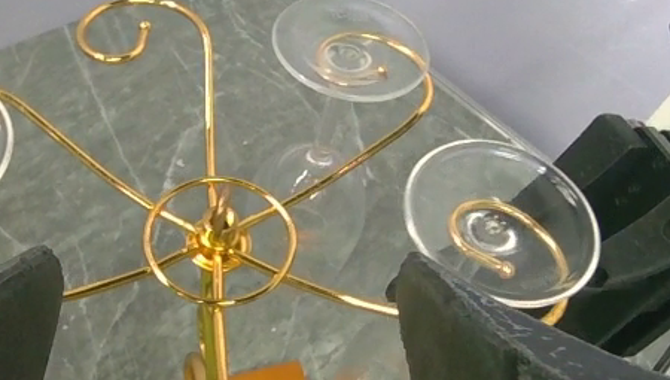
Question: So how far is the surface at column 33, row 268 from the surface at column 346, row 178?
Answer: 57.4 cm

Question: So how far is the surface at column 462, row 106 from the surface at column 341, row 184?
Answer: 21.6 cm

Question: So how far is the surface at column 374, row 27 from the surface at column 171, row 75?
Answer: 48.2 cm

Question: The surface at column 171, row 75 — depth?
Answer: 73.1 cm

